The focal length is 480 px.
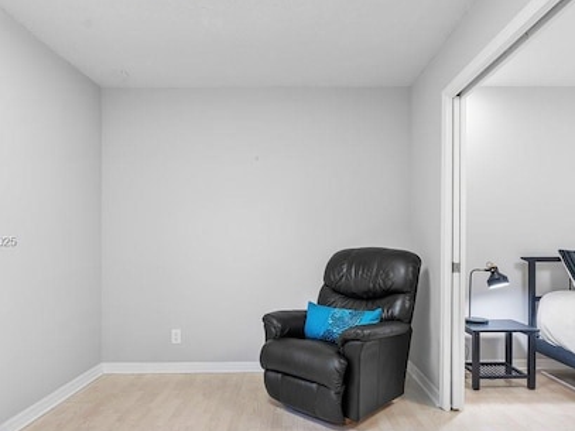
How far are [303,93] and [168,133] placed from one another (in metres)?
1.24

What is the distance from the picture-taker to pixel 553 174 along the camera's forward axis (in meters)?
4.36

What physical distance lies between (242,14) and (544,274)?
11.2 ft

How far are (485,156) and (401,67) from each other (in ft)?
4.11

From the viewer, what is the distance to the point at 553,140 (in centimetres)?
438

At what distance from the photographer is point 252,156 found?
168 inches

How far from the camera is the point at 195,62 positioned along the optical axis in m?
3.71

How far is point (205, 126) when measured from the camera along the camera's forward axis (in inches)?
169

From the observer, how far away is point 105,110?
4.31 m

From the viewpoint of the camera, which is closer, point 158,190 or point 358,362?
point 358,362

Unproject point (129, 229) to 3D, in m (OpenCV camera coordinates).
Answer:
(-1.40, 0.13, 4.23)

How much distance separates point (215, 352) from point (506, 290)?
269cm

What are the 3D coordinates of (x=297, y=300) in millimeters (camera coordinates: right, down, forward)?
(88, 754, 4190)

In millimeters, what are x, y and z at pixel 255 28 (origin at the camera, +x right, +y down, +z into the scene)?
(-207, -1187, 3132)

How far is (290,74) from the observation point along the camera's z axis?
3959 millimetres

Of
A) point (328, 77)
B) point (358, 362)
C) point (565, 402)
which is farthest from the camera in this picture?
point (328, 77)

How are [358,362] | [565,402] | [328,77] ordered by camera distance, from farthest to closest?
1. [328,77]
2. [565,402]
3. [358,362]

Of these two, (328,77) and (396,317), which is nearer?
(396,317)

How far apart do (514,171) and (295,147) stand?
6.62 feet

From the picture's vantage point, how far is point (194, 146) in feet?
14.0

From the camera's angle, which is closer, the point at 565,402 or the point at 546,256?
the point at 565,402

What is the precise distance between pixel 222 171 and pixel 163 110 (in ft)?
2.47

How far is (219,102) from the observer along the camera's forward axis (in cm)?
430
